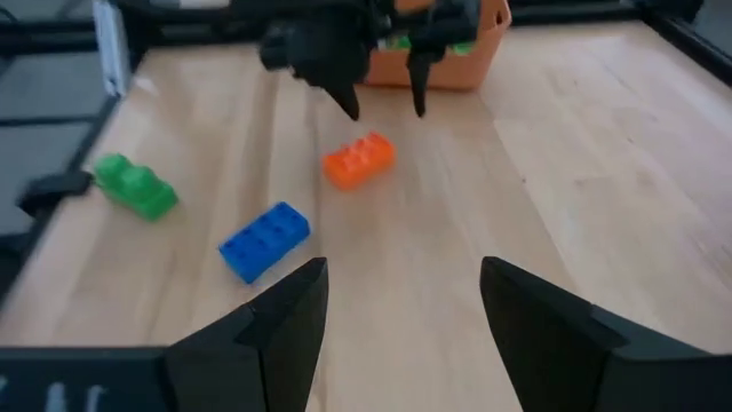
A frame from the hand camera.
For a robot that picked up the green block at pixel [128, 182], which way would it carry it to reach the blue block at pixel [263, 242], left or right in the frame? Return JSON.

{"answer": "right"}

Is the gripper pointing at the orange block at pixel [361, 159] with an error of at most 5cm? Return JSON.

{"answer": true}

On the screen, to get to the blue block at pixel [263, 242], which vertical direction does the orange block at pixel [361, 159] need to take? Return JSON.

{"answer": "down"}

